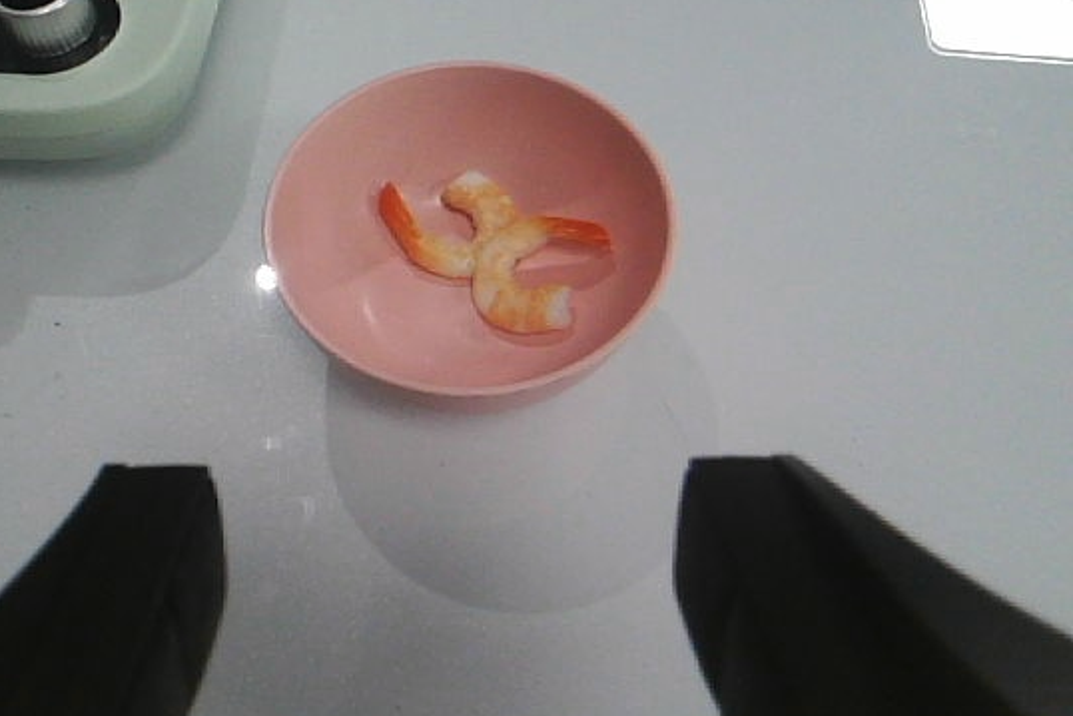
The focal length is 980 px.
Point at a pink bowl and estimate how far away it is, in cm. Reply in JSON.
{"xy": [427, 122], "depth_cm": 36.6}
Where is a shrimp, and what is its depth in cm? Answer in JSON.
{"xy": [521, 310], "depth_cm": 34.9}
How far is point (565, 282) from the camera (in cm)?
35.2
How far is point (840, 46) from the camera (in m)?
0.438
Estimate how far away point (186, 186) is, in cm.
40.7
